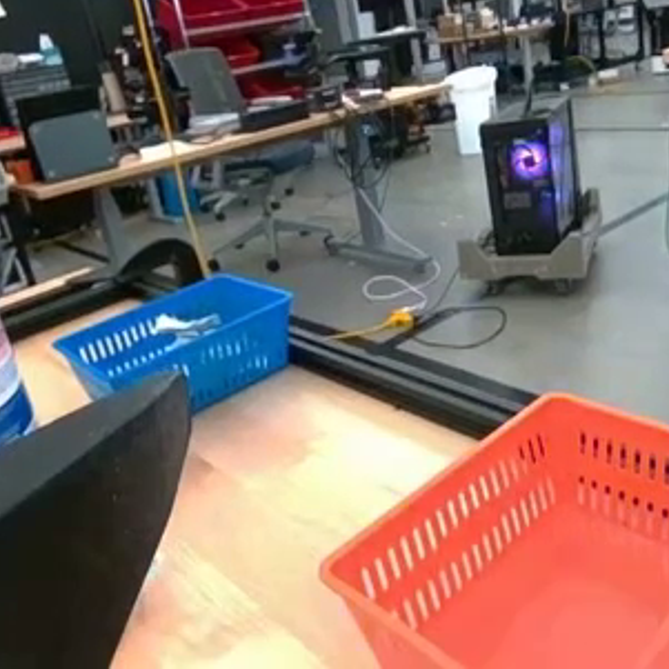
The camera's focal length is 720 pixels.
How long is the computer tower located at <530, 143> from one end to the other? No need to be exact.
~48 centimetres
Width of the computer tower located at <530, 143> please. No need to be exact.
~32 centimetres
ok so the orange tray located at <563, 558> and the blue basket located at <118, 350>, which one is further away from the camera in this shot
The blue basket
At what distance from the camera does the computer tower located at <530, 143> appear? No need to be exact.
~238 centimetres
